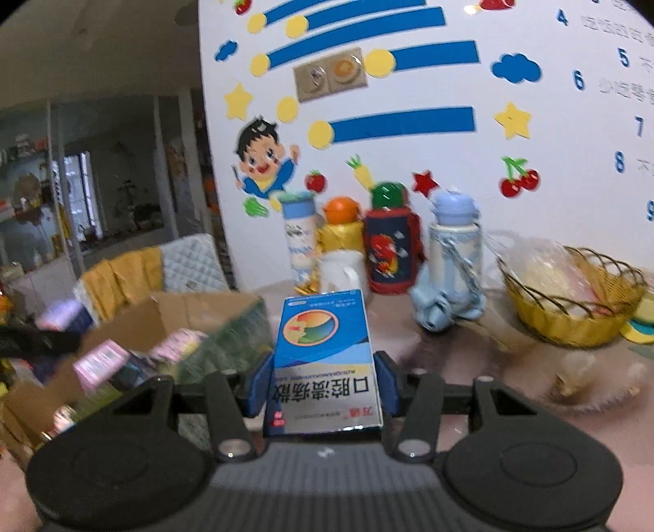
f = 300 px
[INFO] blue box (x, y): (325, 360)
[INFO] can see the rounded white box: no
